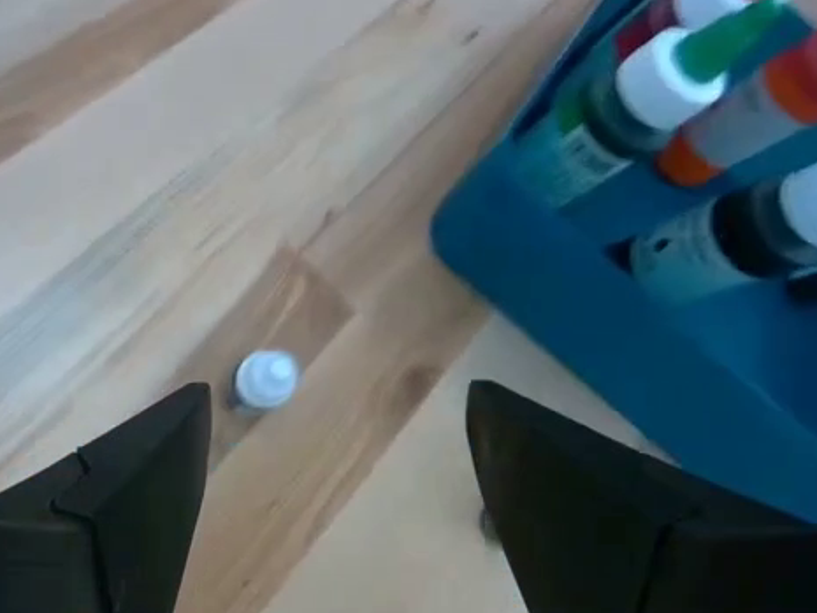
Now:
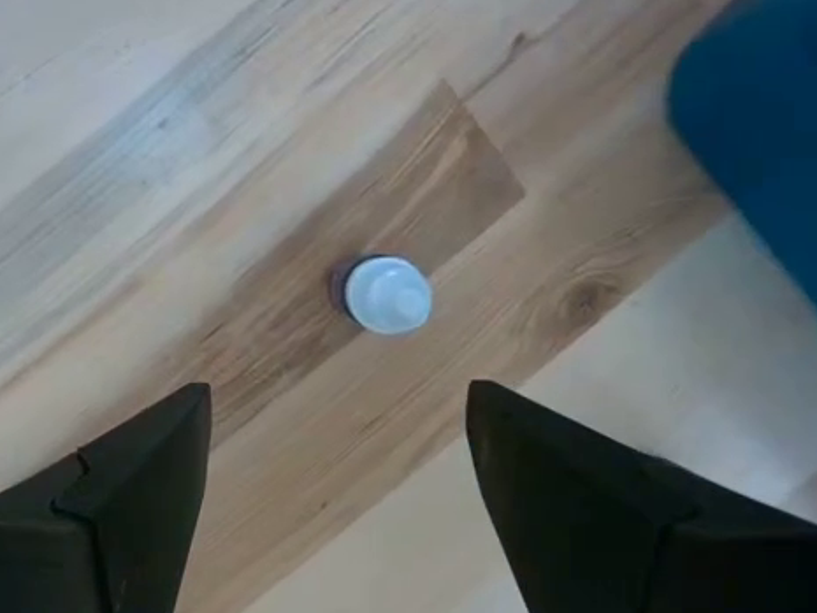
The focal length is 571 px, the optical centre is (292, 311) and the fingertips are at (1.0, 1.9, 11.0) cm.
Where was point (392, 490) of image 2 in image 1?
[295, 567]
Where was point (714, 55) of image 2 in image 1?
[459, 205]
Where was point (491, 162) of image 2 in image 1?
[327, 291]
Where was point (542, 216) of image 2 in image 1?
[370, 326]
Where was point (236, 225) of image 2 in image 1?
[143, 356]
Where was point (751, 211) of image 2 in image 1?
[509, 309]
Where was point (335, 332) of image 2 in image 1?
[232, 430]
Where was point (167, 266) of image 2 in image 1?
[90, 393]
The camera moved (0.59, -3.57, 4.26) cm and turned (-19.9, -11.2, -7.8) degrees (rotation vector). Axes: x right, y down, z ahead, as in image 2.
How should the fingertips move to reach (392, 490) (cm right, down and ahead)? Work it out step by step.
Match in image 1: (295, 567)
Lens distortion: small
Without the rotation = (295, 567) rotated by (19.9, 11.2, 7.8) degrees = (384, 361)
Parallax in y = 361 - 490 = -129 px
Pixels from centre = 361 - 311 = 50 px
Depth = (focal length × move down - pixels from centre × move ahead) / parallax = (571 × (-3.57) - 50 × 4.26) / (-129) = (-2038.47 - 213) / (-129) = -2251.47 / (-129) = 17.5 cm
Right of the camera = (x - centre x) × depth / focal length = (392 - 292) × 17.5 / 571 = 3.1 cm
Down from the camera = (y - centre y) × depth / focal length = (490 - 311) × 17.5 / 571 = 5.5 cm
From the fingertips = (right, down, depth) - fingertips = (3.1, 5.5, 17.5) - (1.0, 1.9, 11.0) = (2.1, 3.6, 6.5) cm
Is that point where the fingertips would close? no
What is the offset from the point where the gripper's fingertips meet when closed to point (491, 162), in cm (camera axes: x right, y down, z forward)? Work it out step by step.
Match in image 1: (327, 291)
Lens distortion: small
Without the rotation = (327, 291) rotated by (19.9, 11.2, 7.8) degrees = (467, 91)
Parallax in y = 91 - 162 = -71 px
Pixels from centre = 91 - 311 = -220 px
Depth = (focal length × move down - pixels from centre × move ahead) / parallax = (571 × (-3.57) - (-220) × 4.26) / (-71) = (-2038.47 - (-937.2)) / (-71) = -1101.27 / (-71) = 15.5 cm
Right of the camera = (x - centre x) × depth / focal length = (491 - 292) × 15.5 / 571 = 5.4 cm
Down from the camera = (y - centre y) × depth / focal length = (162 - 311) × 15.5 / 571 = -4.0 cm
From the fingertips = (right, down, depth) - fingertips = (5.4, -4.0, 15.5) - (1.0, 1.9, 11.0) = (4.4, -5.9, 4.5) cm
Is that point where the fingertips would close? no
